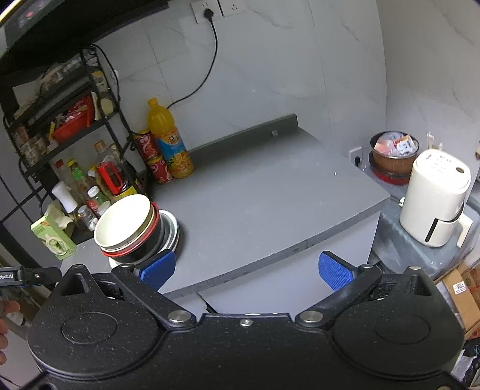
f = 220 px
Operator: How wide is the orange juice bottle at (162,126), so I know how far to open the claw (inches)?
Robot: ~2.9 in
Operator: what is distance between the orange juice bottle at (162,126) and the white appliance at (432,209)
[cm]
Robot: ~78.5 cm
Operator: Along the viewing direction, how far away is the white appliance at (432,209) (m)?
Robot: ~0.434 m
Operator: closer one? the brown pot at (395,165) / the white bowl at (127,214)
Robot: The white bowl
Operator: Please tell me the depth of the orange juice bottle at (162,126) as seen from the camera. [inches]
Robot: ~23.3 in
